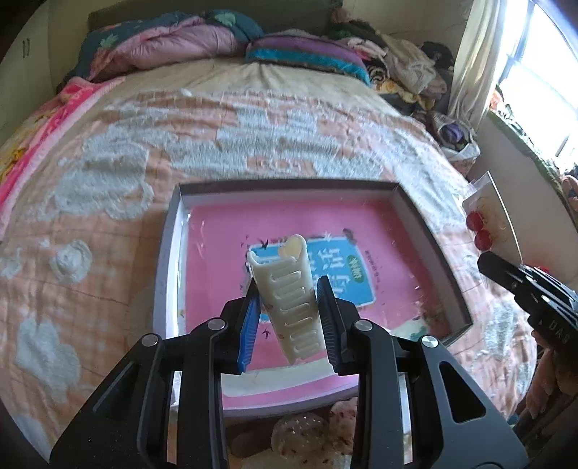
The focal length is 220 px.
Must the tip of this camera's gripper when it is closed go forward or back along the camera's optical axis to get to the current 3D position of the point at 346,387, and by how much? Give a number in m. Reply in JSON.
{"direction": "forward", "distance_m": 0.023}

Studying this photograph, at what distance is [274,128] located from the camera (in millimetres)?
398

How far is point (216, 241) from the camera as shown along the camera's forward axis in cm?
23.1

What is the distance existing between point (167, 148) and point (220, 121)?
0.125 m

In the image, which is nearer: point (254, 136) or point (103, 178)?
point (103, 178)

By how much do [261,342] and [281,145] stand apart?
1.000 feet

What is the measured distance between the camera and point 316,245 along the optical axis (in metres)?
0.245

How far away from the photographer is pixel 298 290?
0.339ft

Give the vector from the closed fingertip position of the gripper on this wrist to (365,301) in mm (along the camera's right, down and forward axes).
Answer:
(80, 40, 82)

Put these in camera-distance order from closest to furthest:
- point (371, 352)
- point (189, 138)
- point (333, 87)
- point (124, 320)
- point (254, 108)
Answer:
point (371, 352), point (124, 320), point (189, 138), point (254, 108), point (333, 87)

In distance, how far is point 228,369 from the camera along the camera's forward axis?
0.064m

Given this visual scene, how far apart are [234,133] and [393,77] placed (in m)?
1.465

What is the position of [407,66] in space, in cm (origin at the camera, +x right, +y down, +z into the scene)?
(82.5, -113.7, 106.6)

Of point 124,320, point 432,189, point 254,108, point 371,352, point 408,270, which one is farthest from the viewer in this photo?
point 254,108

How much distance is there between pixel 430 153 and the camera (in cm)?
49.4

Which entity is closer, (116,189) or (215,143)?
(116,189)

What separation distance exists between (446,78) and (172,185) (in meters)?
1.964

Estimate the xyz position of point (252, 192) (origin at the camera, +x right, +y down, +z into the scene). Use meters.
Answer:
(-0.043, -0.045, 0.259)

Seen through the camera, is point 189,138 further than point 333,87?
No

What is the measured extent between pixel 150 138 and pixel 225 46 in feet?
2.832

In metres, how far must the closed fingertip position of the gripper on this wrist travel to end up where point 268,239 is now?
0.116

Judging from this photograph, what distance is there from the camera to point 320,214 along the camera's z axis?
0.276 meters

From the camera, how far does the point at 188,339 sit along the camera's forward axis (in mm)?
66

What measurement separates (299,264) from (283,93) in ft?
1.932

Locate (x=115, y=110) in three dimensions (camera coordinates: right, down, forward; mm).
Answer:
(-445, -306, 376)

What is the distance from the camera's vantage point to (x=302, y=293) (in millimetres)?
105

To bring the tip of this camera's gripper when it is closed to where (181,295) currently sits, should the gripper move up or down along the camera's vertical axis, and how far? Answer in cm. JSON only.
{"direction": "down", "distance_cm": 2.8}
